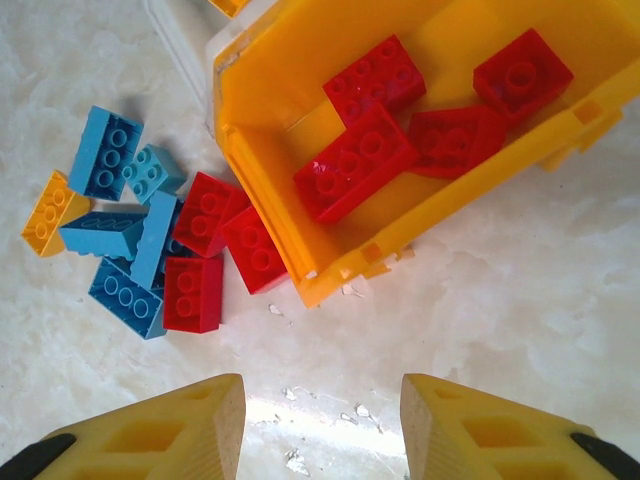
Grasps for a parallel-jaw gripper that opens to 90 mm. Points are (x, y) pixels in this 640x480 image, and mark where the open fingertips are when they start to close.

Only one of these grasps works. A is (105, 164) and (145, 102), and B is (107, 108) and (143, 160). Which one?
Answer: B

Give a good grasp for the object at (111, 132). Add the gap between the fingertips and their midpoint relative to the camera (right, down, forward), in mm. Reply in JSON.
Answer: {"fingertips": [[110, 209], [134, 111]], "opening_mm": 77, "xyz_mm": [-152, -64, 299]}

